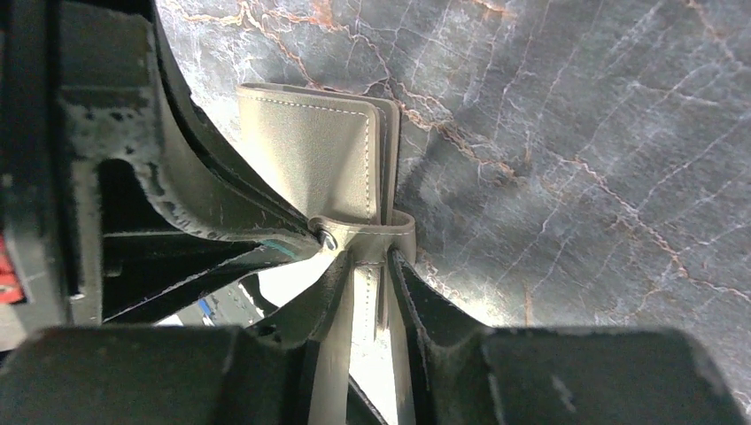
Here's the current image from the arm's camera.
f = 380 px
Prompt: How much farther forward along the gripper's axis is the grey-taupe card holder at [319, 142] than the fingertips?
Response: Approx. 2.8 centimeters.

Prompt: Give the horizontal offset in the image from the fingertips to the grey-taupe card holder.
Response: 1.9 centimeters to the left.

